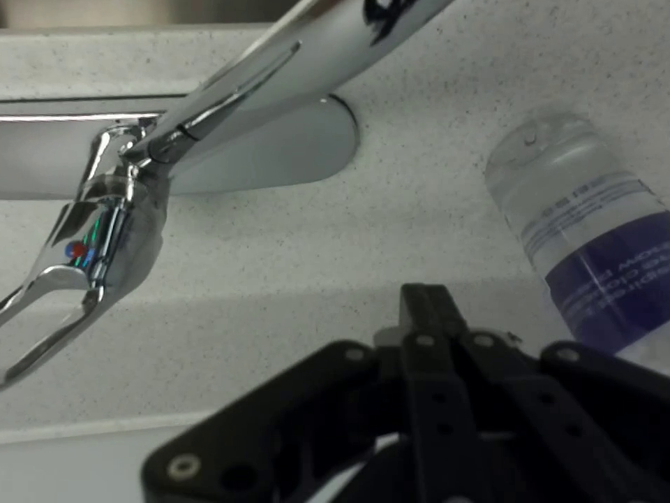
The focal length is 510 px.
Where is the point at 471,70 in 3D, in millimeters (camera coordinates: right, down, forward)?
(78, -103, 295)

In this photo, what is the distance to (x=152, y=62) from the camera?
26.8 cm

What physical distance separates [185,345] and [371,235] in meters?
0.155

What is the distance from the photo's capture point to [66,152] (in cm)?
28.2

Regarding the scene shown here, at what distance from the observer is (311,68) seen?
14.7cm

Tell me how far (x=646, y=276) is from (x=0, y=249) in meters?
0.389

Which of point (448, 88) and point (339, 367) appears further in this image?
point (448, 88)

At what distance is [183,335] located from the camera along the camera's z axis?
368mm

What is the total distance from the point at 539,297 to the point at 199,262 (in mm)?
264

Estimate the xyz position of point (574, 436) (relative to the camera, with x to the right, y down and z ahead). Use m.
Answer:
(0.041, 0.031, 0.087)

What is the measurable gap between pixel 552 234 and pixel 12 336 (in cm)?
37.1

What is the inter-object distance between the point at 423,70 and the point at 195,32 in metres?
0.125

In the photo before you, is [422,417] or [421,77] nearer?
[422,417]

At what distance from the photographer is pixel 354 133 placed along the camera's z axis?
11.97 inches

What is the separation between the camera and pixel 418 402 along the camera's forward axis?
0.097 meters

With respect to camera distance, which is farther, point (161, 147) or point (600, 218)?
point (600, 218)

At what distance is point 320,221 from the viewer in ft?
1.175

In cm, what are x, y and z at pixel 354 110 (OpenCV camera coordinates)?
(1.2, -8.3, 30.3)

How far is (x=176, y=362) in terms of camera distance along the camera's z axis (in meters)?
0.351

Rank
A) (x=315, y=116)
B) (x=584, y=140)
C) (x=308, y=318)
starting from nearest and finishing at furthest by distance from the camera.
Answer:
(x=315, y=116)
(x=584, y=140)
(x=308, y=318)

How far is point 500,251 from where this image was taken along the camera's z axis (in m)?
0.403

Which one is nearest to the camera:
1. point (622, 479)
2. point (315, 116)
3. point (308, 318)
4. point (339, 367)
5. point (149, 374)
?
point (622, 479)
